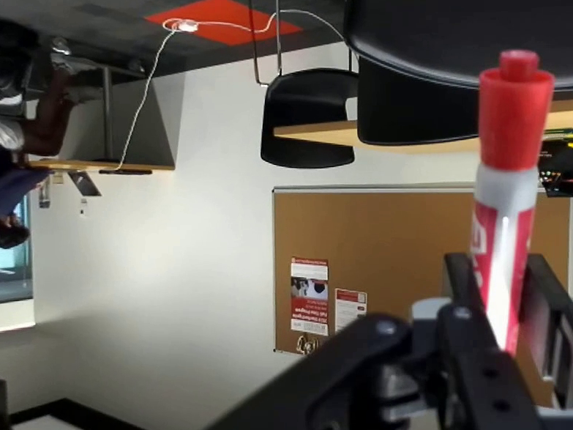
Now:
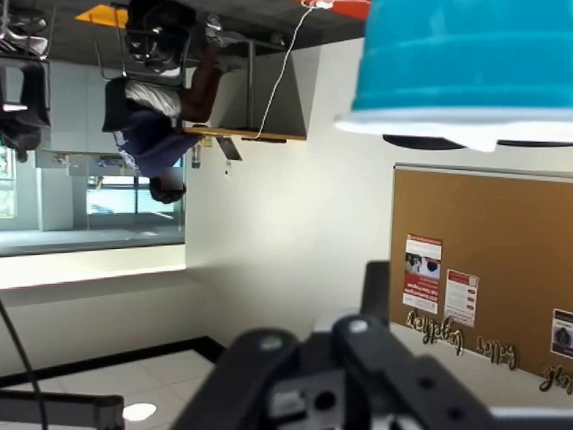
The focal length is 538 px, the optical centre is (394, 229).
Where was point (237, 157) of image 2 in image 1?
[95, 192]
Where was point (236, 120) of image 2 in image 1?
[91, 152]
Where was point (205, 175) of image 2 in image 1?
[56, 215]
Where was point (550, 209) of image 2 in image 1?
[430, 218]
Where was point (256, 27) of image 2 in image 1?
[111, 53]
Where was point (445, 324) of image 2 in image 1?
hidden
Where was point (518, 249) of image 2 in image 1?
[403, 260]
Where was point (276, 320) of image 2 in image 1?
[151, 368]
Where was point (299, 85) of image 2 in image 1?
[163, 113]
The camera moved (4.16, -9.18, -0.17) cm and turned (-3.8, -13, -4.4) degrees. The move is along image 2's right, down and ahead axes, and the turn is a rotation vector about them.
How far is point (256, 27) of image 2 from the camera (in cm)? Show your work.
Match in image 1: (111, 53)
Lens distortion: small
With the camera's turn undone = (111, 53) rotated by (3.8, 13, 4.4) degrees = (262, 14)
Parallax in y = 14 - 27 = -13 px
Pixels from centre = 14 - 229 = -215 px
Depth = (focal length * move down - pixels from centre * move ahead) / parallax = (538 * (-9.18) - (-215) * (-0.17)) / (-13) = (-4938.84 - 36.55) / (-13) = -4975.39 / (-13) = 382.7 cm
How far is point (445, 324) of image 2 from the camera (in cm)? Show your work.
Match in image 1: hidden, so can't triangulate
Estimated depth ~ 311.7 cm
